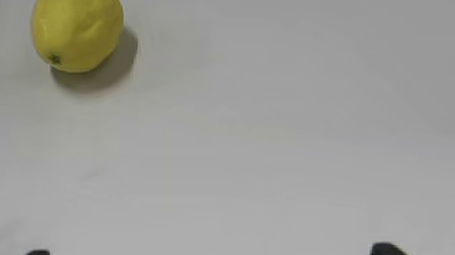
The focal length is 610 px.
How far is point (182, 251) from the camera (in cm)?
34.7
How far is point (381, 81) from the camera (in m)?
0.426
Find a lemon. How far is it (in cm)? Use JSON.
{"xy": [78, 24], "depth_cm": 39.1}
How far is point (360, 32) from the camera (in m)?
0.455
